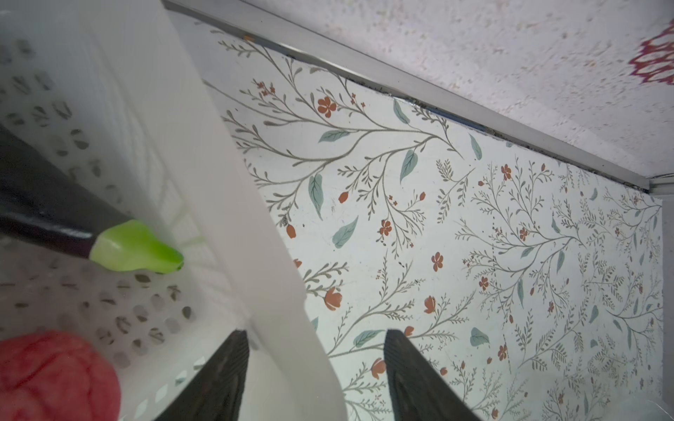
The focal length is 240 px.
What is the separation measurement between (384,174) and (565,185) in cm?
31.0

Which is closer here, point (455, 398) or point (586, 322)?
point (455, 398)

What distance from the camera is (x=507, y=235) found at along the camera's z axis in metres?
0.278

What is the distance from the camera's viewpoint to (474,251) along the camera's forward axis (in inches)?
10.10

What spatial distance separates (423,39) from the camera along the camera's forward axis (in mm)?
220

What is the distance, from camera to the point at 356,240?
201 mm

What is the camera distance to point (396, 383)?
82 mm

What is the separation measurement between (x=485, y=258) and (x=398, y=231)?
126mm

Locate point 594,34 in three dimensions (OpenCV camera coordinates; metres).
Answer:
(0.240, -0.140, 0.203)

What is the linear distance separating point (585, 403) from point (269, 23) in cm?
59.2

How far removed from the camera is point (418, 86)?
239mm

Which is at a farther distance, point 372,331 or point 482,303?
point 482,303

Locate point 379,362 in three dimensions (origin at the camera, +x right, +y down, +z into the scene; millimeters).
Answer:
(55, 127, 206)

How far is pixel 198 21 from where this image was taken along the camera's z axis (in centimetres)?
16.2

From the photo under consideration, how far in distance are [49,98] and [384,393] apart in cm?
30.2

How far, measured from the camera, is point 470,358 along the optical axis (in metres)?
0.249

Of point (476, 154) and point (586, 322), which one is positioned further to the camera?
point (586, 322)
